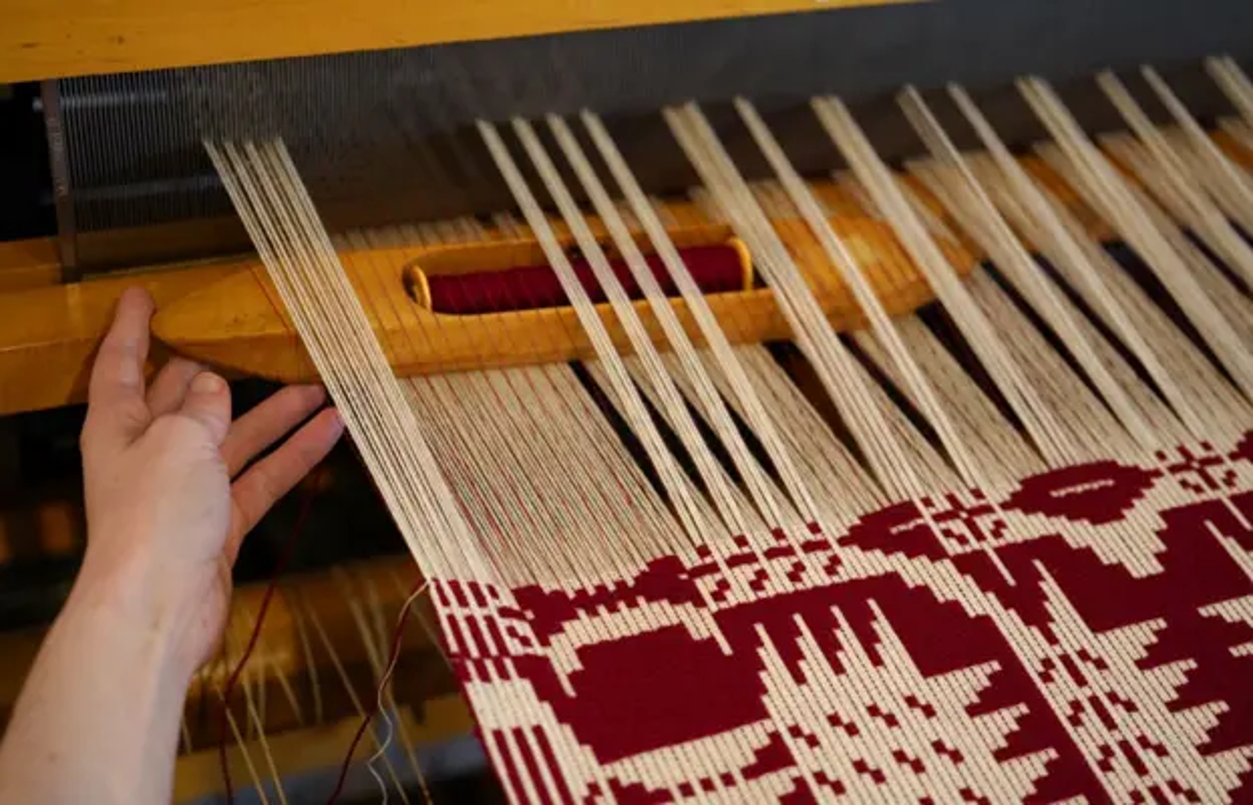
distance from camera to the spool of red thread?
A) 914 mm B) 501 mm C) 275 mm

A)

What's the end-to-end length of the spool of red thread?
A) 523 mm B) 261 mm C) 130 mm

C)

